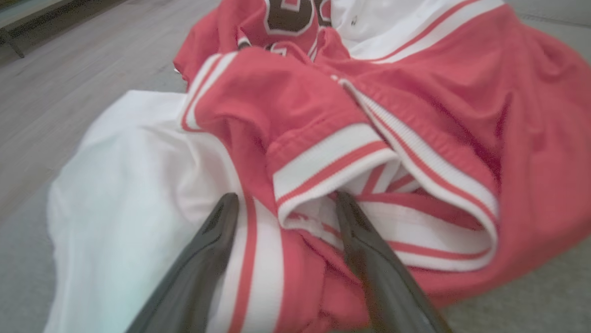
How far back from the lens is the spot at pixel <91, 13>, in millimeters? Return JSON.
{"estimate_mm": 1471}
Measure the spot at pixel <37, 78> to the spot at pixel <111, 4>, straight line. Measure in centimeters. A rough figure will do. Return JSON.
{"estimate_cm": 92}
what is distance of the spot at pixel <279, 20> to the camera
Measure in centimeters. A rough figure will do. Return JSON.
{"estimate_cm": 15}
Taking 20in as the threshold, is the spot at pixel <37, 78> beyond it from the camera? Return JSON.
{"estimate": true}
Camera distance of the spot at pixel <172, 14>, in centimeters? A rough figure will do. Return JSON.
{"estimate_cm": 138}
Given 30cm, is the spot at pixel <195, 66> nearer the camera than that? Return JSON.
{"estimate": true}
